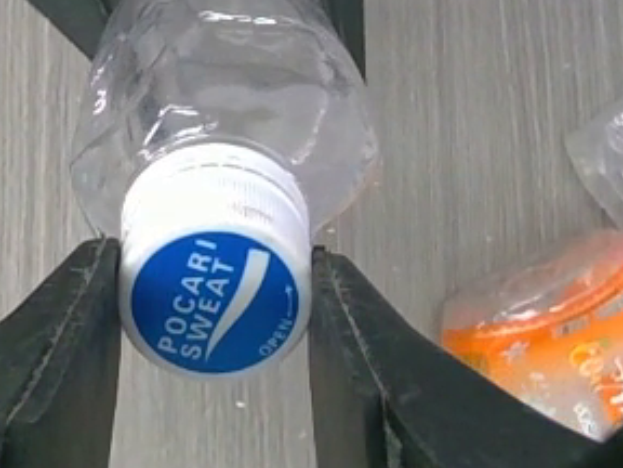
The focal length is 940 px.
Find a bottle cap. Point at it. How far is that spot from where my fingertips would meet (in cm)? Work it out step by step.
Where the fingertips would meet: at (212, 265), depth ≈ 14.9 cm
Bottle cap: at (217, 215), depth ≈ 13.3 cm
Ahead = object depth - fingertip depth = 13.3 - 14.9 = -1.6 cm
Right of the fingertips ≈ 0.1 cm
Down from the fingertips ≈ -0.9 cm
Straight-line distance = √(ahead² + right² + down²) = √((-1.6)² + 0.1² + (-0.9)²) = 1.8 cm
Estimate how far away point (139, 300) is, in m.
0.135
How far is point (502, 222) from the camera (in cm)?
46.6
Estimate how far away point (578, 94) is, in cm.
47.3
